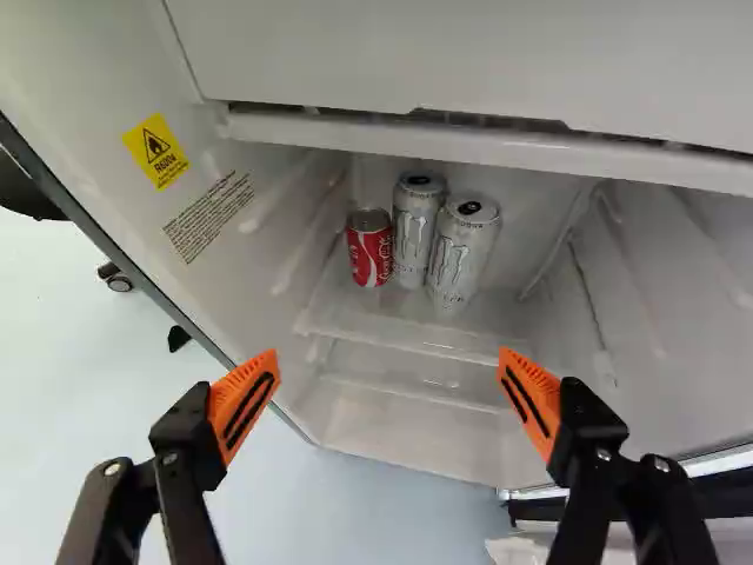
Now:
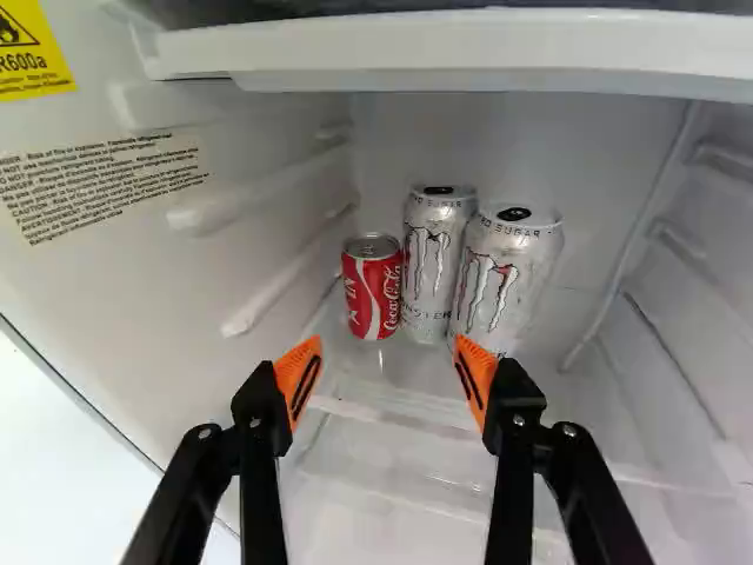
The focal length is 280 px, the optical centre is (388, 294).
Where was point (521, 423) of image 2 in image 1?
on the gripper
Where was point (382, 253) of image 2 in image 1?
[377, 227]
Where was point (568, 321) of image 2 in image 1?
[526, 263]
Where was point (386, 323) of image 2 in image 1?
[381, 274]
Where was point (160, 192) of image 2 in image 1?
[235, 212]
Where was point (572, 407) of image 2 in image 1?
[521, 328]
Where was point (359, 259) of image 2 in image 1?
[360, 232]
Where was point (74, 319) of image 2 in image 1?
[208, 299]
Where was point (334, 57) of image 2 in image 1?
[350, 145]
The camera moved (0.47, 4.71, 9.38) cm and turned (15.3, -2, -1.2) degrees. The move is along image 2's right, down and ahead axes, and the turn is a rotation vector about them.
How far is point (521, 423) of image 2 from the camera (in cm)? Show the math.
Match in image 1: it moves with the camera, so can't triangulate
Estimated depth ≈ 11.8 cm
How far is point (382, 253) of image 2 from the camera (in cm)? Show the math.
Match in image 1: (377, 227)
Lens distortion: small
Without the rotation = (377, 227) rotated by (-15.3, 2, 1.2) degrees = (388, 303)
Shift in y = 303 − 253 = 50 px
Pixels from centre = 303 − 294 = 9 px
Depth = (focal length × move down − pixels from centre × move ahead) ÷ shift = (280 × 4.71 − 9 × 9.38) ÷ 50 = (1318.8 − 84.42) ÷ 50 = 1234.38 ÷ 50 = 24.7 cm
